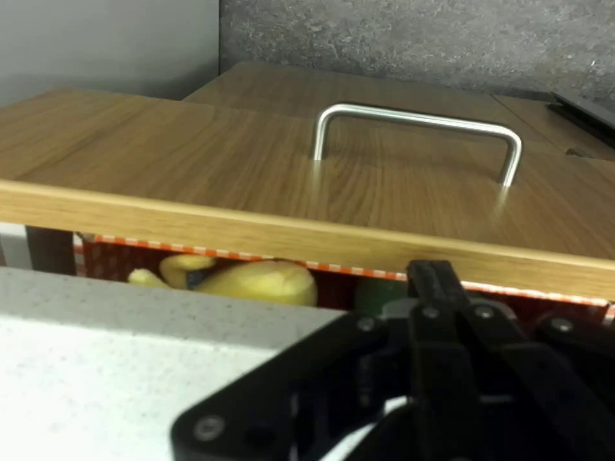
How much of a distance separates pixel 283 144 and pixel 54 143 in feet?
0.358

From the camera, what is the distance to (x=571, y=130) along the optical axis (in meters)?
0.601

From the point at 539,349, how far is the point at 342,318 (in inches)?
1.87

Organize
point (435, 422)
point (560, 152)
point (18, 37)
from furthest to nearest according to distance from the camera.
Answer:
point (560, 152) > point (18, 37) > point (435, 422)

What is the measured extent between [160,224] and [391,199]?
97 millimetres

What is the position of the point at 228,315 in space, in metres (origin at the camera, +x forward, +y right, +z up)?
(0.181, -0.030, -0.032)

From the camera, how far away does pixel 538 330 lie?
4.65 inches

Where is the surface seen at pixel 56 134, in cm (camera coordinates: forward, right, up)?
(23.7, -12.1, 4.7)

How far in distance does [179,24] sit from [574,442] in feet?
2.515

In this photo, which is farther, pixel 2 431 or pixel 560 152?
pixel 560 152

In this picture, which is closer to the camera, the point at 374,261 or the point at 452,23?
the point at 374,261

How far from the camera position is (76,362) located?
0.175 meters

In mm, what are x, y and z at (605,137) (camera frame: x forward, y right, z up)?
(563, 372, 116)

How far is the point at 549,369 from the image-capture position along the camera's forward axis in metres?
0.092

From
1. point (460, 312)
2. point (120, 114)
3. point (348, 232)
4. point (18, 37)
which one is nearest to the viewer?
point (460, 312)

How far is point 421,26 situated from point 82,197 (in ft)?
2.740

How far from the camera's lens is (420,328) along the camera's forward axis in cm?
11.8

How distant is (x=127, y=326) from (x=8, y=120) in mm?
146

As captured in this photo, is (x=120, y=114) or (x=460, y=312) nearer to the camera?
(x=460, y=312)

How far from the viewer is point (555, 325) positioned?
0.115m

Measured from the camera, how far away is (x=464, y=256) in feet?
0.589

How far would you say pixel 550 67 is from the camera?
86.8 centimetres

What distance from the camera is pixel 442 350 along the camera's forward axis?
10.0 cm
